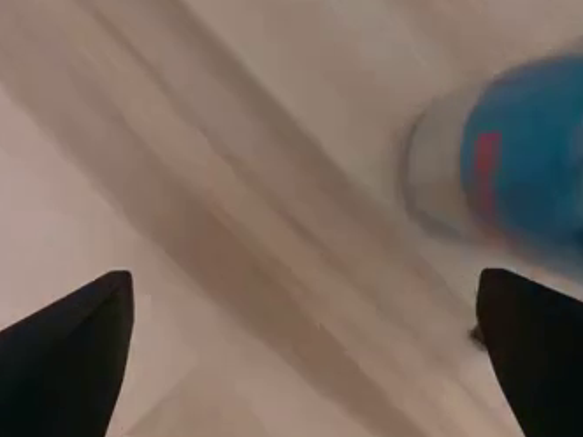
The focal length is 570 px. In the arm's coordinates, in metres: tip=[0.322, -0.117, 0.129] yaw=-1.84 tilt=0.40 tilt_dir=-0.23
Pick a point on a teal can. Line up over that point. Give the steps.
Teal can: at (580, 164)
Where the gripper would land: (289, 245)
Gap right in the image ≈ 0.047 m
Gap up in the image ≈ 0.023 m
Image right, in the arm's axes = (cos(yaw), sin(yaw)) = (cos(-1.84), sin(-1.84)) = (-0.266, -0.964)
Image up, in the arm's axes = (-sin(yaw), cos(yaw)) = (0.964, -0.266)
Move = gap right × image right + gap up × image up = 0.047 × (-0.266, -0.964) + 0.023 × (0.964, -0.266) = (0.010, -0.051) m
Target = tip + move = (0.322, -0.117) + (0.010, -0.051) = (0.332, -0.168) m
Distance to move = √(0.010² + (-0.051)²) = 0.052 m
Lined up already (within 0.02 m)? 0.052 ≥ 0.02, so no
